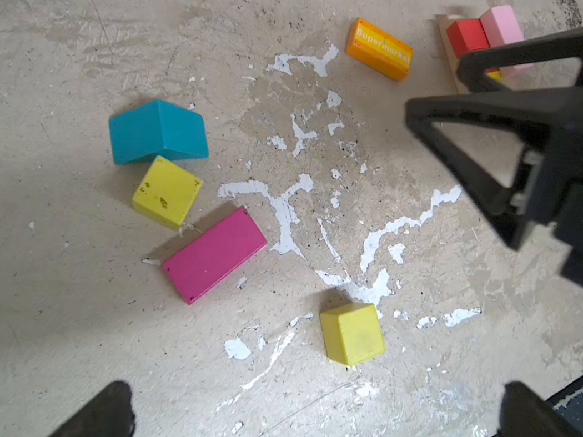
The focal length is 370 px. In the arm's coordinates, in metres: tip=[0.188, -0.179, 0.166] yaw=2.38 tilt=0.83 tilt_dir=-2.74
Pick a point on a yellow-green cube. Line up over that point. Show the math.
Yellow-green cube: at (166, 191)
Spot straight below the gripper: (212, 350)
Offset right in the picture: about -0.037 m
Offset up in the picture: about 0.084 m
Picture right, in the arm's axes = (cos(yaw), sin(yaw)) = (cos(2.38), sin(2.38)) = (-0.724, 0.690)
Picture up, in the arm's axes = (-sin(yaw), cos(yaw)) = (-0.690, -0.724)
Move = offset right * picture right + offset up * picture up = -0.037 * (-0.724, 0.690) + 0.084 * (-0.690, -0.724) = (-0.031, -0.086) m
New position = tip + move = (0.188, -0.179) + (-0.031, -0.086) = (0.157, -0.265) m
Length of the move = sqrt((-0.031)^2 + (-0.086)^2) = 0.091 m
Lined up before moving (within 0.02 m)? 0.091 >= 0.02, so no
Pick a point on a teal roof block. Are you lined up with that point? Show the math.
Teal roof block: at (157, 131)
Spot straight below the gripper: (212, 350)
Offset right in the picture: about -0.045 m
Offset up in the picture: about 0.118 m
Picture right, in the arm's axes = (cos(yaw), sin(yaw)) = (cos(2.38), sin(2.38)) = (-0.724, 0.690)
Picture up, in the arm's axes = (-sin(yaw), cos(yaw)) = (-0.690, -0.724)
Move = offset right * picture right + offset up * picture up = -0.045 * (-0.724, 0.690) + 0.118 * (-0.690, -0.724) = (-0.049, -0.116) m
New position = tip + move = (0.188, -0.179) + (-0.049, -0.116) = (0.139, -0.295) m
Length of the move = sqrt((-0.049)^2 + (-0.116)^2) = 0.126 m
Lined up (within 0.02 m)? 0.126 >= 0.02, so no
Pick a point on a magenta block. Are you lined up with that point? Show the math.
Magenta block: at (213, 254)
Spot straight below the gripper: (212, 350)
Offset right in the picture: about -0.006 m
Offset up in the picture: about 0.054 m
Picture right, in the arm's axes = (cos(yaw), sin(yaw)) = (cos(2.38), sin(2.38)) = (-0.724, 0.690)
Picture up, in the arm's axes = (-sin(yaw), cos(yaw)) = (-0.690, -0.724)
Move = offset right * picture right + offset up * picture up = -0.006 * (-0.724, 0.690) + 0.054 * (-0.690, -0.724) = (-0.033, -0.043) m
New position = tip + move = (0.188, -0.179) + (-0.033, -0.043) = (0.155, -0.222) m
Length of the move = sqrt((-0.033)^2 + (-0.043)^2) = 0.054 m
Lined up (within 0.02 m)? 0.054 >= 0.02, so no
